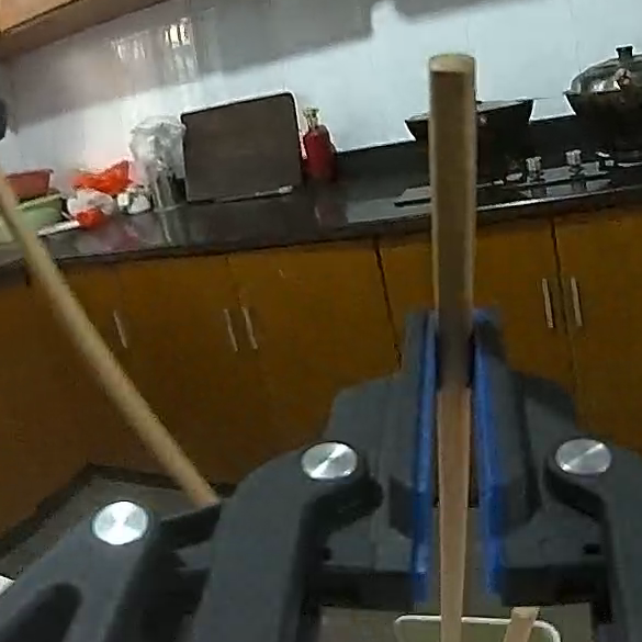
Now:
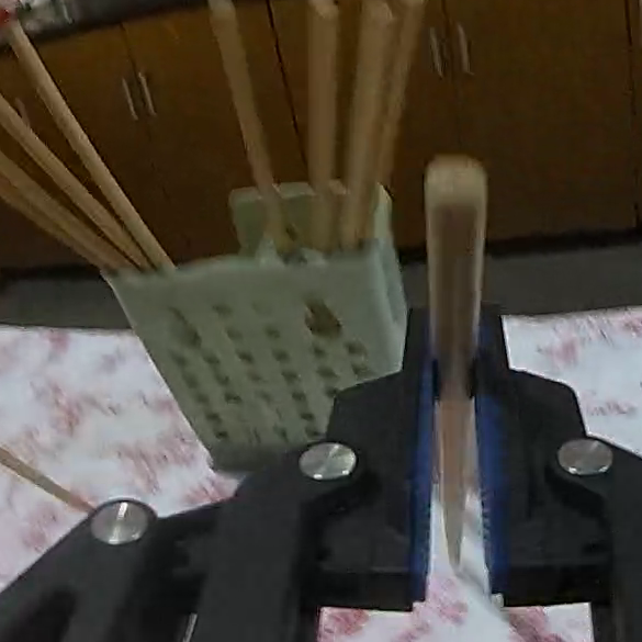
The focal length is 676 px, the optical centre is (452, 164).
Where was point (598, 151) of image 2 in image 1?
out of view
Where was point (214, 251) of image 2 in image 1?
hidden
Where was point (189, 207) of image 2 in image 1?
[288, 438]
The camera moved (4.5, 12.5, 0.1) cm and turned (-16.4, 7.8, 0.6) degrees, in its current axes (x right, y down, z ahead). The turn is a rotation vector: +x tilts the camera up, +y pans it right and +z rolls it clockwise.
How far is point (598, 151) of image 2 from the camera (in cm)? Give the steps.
Match in image 1: out of view, so can't triangulate
Depth ~ 150.4 cm
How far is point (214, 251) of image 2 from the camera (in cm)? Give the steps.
Match in image 1: hidden, so can't triangulate
Depth ~ 170.1 cm
